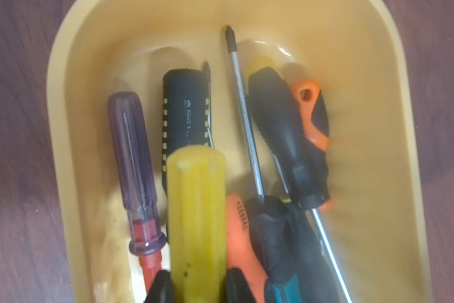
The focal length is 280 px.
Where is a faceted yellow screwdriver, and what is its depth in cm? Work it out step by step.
Location: (208, 230)
Endpoints: (170, 253), (226, 252)
Apparent size = √((226 - 170)² + (253 - 252)²) = 56 px
Real size ≈ 1.4 cm
Distance = focal length · real size / apparent size = 280 · 1.4 / 56 = 7.0 cm
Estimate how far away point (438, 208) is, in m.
0.23
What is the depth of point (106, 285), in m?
0.14
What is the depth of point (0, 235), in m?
0.15
